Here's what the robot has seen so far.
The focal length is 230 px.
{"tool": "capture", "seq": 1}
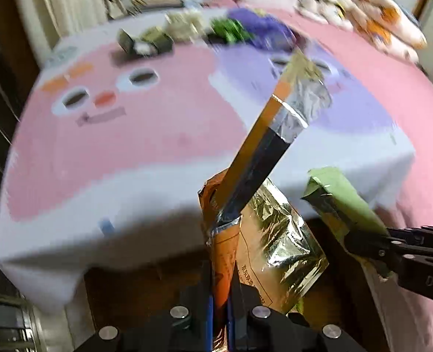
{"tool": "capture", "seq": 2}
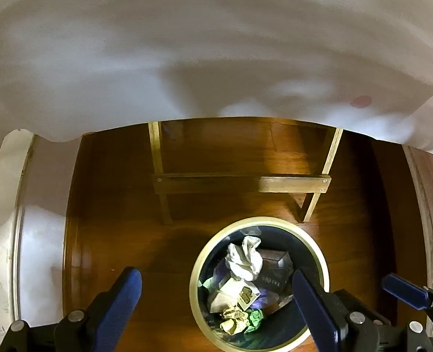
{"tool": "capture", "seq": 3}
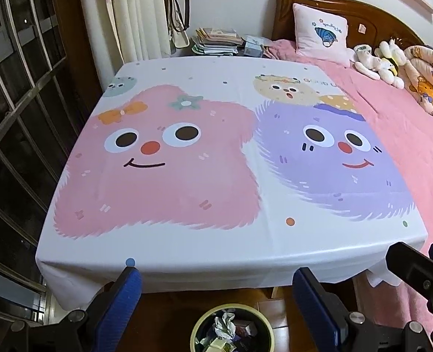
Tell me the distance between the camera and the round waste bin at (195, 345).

49.9 cm

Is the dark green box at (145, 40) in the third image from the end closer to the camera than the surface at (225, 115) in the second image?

no

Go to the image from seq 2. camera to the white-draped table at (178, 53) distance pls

7.4 cm

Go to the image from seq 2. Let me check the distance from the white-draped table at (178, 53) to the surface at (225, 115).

4.9 cm

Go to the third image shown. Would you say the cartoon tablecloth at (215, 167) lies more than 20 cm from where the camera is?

yes

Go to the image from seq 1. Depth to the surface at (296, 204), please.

27.0 cm

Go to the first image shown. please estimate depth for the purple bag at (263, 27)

40.0 cm

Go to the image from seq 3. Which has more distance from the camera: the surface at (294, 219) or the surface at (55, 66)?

the surface at (55, 66)

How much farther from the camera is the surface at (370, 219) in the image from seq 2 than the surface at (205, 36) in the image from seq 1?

23.8 cm

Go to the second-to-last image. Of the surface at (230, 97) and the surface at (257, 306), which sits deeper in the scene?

the surface at (257, 306)

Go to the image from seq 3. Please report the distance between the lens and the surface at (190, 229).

28.0 cm

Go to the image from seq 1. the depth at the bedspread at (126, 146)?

24.0 cm

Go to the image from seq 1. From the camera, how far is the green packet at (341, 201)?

15.2 cm

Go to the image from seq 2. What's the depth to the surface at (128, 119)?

11.3 cm

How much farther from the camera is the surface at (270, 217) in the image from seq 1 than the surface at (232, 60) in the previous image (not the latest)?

7.6 cm

